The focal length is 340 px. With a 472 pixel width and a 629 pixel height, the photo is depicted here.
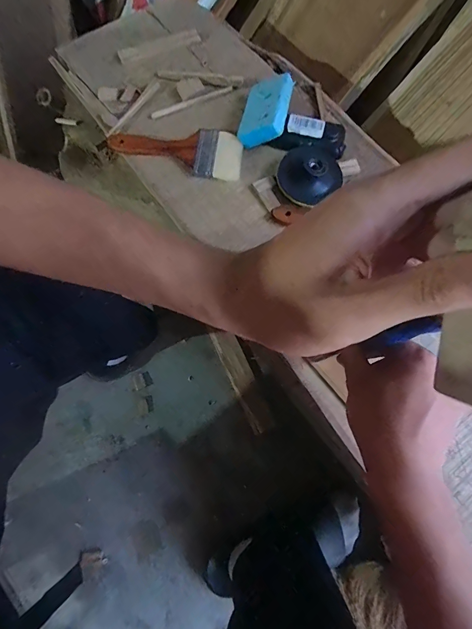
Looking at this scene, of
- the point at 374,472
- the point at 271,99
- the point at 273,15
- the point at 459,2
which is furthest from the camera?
the point at 273,15

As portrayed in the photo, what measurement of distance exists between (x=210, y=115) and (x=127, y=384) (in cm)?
49.1

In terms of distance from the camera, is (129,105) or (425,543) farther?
(129,105)

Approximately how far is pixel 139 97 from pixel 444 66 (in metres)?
0.467

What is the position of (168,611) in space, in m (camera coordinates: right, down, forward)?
(-0.109, 0.476, 0.552)

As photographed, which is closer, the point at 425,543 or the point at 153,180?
the point at 425,543

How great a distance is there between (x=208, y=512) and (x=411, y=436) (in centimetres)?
49.0

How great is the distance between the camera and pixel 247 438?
661 millimetres

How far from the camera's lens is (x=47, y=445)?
0.615 meters

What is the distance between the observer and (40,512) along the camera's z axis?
0.580m

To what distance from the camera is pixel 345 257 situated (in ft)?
0.449

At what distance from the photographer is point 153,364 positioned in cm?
68.6

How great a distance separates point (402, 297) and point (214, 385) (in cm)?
59.6

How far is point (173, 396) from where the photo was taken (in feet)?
2.228

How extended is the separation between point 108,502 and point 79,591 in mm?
128

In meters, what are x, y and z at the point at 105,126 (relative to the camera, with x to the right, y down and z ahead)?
(-0.182, -0.263, 0.481)

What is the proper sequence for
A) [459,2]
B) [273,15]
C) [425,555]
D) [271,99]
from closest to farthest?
1. [425,555]
2. [271,99]
3. [459,2]
4. [273,15]

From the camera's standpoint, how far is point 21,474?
0.596 m

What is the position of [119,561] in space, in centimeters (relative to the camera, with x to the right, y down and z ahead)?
(-19.4, 41.1, 57.2)

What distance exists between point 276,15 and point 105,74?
358mm

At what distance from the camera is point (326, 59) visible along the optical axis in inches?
24.36

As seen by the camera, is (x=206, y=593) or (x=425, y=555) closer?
(x=425, y=555)

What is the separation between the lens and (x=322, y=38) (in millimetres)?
612
